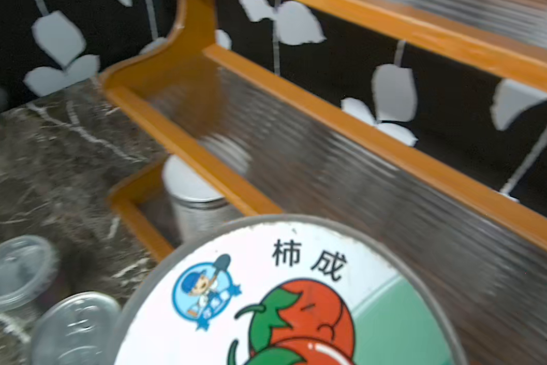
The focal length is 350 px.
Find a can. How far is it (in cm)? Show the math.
Pixel: (284, 356)
Edge pixels: (109, 345), (460, 345)
Apparent size = 460 − 109 = 351 px
True size ≈ 8.0 cm
Distance = focal length × true size / apparent size = 350 × 8.0 / 351 = 8.0 cm
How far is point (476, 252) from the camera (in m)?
0.237
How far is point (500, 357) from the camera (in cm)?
19.0
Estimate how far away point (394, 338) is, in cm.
7.7
